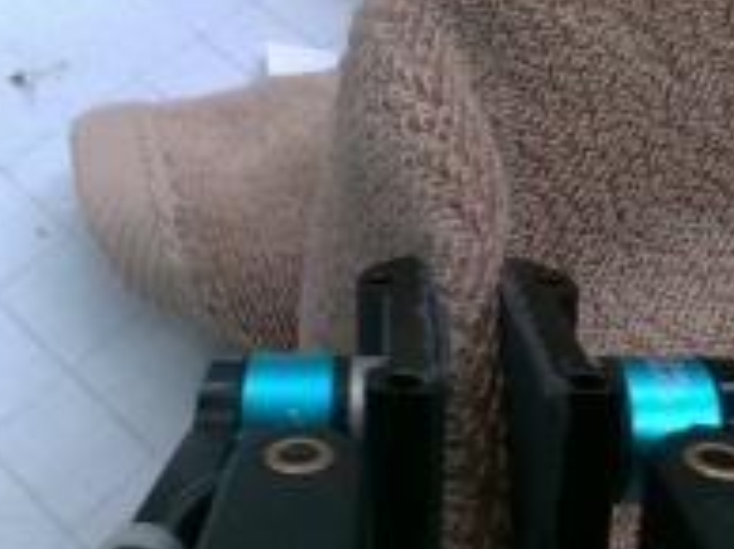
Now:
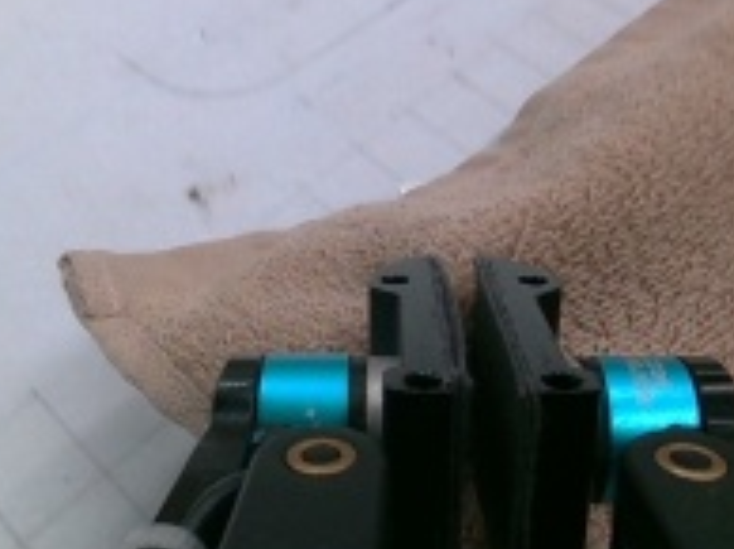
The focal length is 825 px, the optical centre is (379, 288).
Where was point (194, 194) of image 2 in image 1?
[18, 80]
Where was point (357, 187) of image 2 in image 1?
[196, 75]
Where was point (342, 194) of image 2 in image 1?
[180, 82]
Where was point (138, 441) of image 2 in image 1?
out of view
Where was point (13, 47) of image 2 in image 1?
out of view
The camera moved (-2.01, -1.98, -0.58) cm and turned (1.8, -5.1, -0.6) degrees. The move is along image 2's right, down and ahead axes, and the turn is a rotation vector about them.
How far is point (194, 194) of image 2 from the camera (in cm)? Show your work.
In image 1: (18, 80)
Lens distortion: small
Without the rotation = (18, 80) rotated by (-1.8, 5.1, 0.6) degrees = (107, 111)
Shift in x = 107 - 194 = -87 px
Pixels from centre = 107 - 379 = -272 px
Depth = (focal length × move right - pixels from centre × move ahead) / shift = (825 × (-2.01) - (-272) × (-0.58)) / (-87) = (-1658.25 - 157.76) / (-87) = -1816.01 / (-87) = 20.9 cm
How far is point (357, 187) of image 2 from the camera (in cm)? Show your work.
In image 1: (196, 75)
Lens distortion: small
Without the rotation = (196, 75) rotated by (-1.8, 5.1, 0.6) degrees = (275, 104)
Shift in y = 104 - 187 = -83 px
Pixels from centre = 104 - 288 = -184 px
Depth = (focal length × move down - pixels from centre × move ahead) / shift = (825 × (-1.98) - (-184) × (-0.58)) / (-83) = (-1633.5 - 106.72) / (-83) = -1740.22 / (-83) = 21.0 cm
